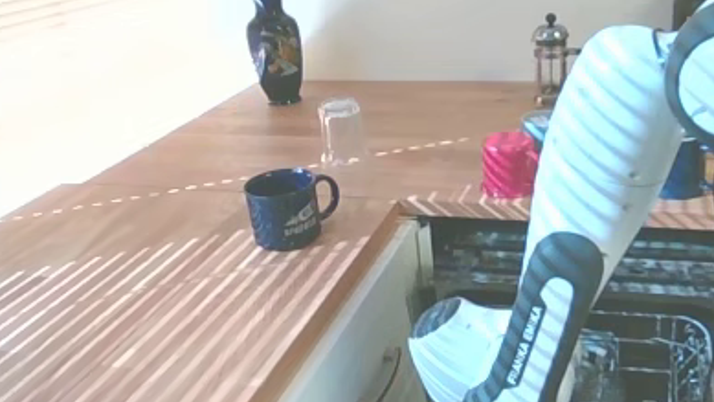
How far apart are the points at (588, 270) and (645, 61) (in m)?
0.177
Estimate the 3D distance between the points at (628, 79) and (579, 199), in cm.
10.9
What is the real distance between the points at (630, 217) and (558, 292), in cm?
8.9
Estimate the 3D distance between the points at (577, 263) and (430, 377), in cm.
25.1
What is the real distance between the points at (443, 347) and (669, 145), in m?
0.317
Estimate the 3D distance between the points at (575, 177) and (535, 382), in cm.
18.8
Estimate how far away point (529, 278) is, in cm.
63.5
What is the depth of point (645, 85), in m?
0.579
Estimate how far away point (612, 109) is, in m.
0.591
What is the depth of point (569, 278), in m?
0.618
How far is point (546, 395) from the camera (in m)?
0.651
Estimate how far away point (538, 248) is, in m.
0.632
